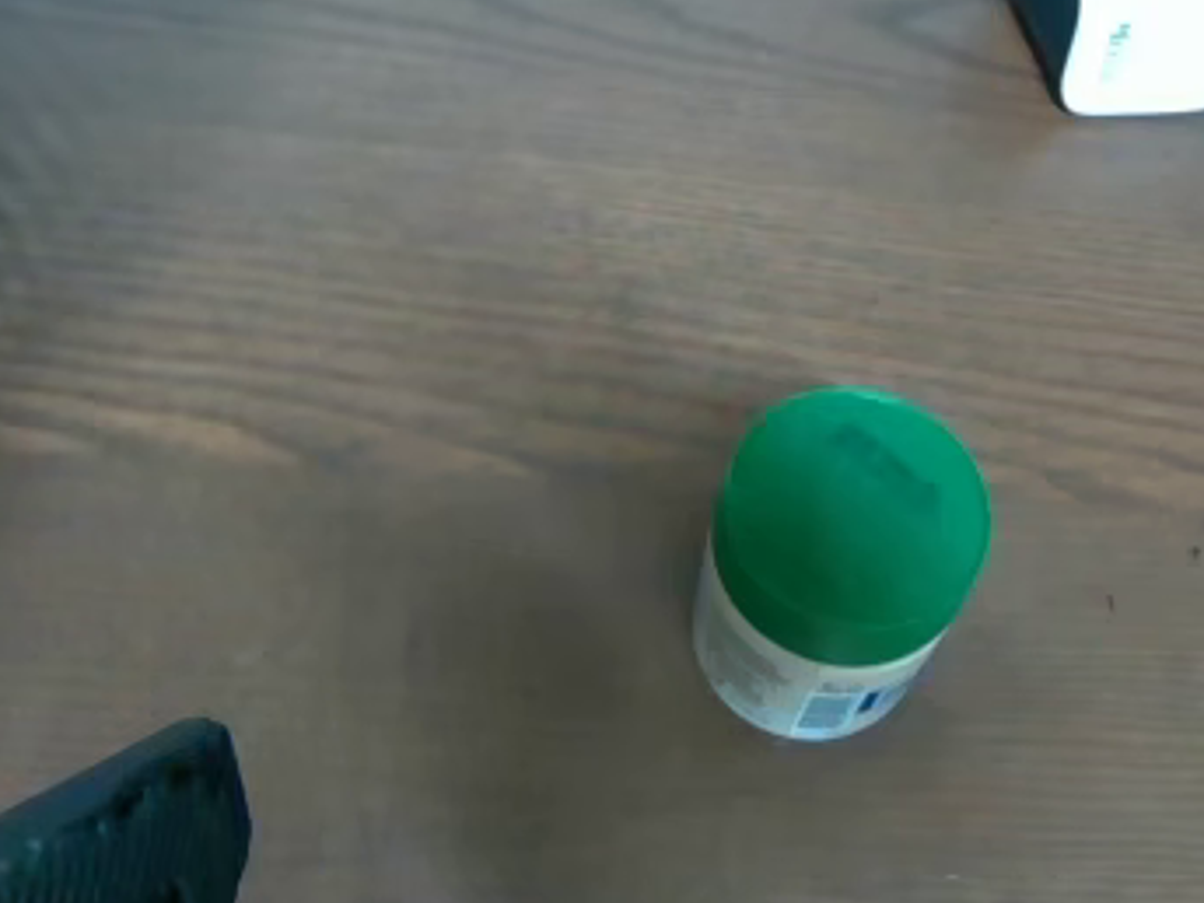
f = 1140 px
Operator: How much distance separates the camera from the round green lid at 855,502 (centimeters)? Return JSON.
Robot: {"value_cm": 27.1}
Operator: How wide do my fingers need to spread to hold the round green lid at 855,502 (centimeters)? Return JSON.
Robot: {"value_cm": 6.3}
